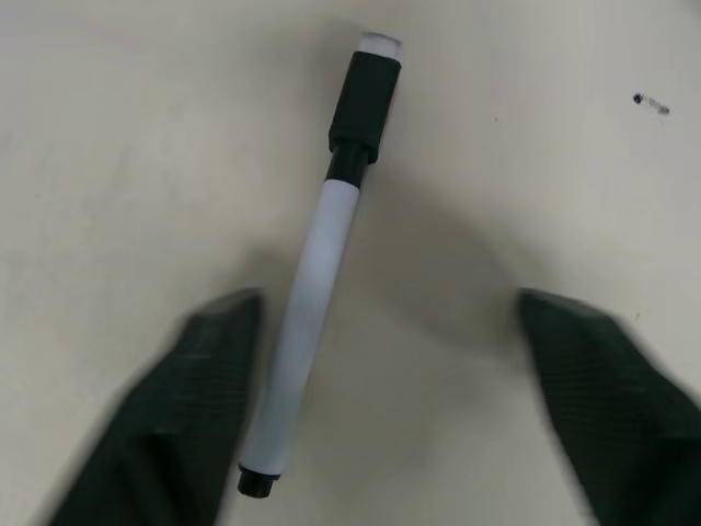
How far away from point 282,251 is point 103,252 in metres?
0.045

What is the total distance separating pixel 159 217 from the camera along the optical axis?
4.23 inches

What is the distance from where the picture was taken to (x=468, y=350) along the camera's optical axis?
3.97 inches

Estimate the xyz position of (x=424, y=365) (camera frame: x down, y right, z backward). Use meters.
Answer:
(0.023, 0.017, -0.100)

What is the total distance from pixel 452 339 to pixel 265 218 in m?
0.054

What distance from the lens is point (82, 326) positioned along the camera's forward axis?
10.2cm

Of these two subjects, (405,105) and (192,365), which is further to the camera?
(405,105)

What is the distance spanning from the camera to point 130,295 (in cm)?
10.4

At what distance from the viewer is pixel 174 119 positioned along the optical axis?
11.2 centimetres

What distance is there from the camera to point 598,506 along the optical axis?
7.3cm

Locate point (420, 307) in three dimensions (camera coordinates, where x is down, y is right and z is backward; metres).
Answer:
(0.010, 0.016, -0.104)

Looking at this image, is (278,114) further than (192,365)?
Yes

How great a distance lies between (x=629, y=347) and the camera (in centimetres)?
7.1

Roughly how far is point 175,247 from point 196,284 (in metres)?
0.011

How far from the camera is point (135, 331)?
102 millimetres

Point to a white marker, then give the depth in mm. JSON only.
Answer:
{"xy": [319, 284], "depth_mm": 97}

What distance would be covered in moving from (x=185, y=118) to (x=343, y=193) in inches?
1.92
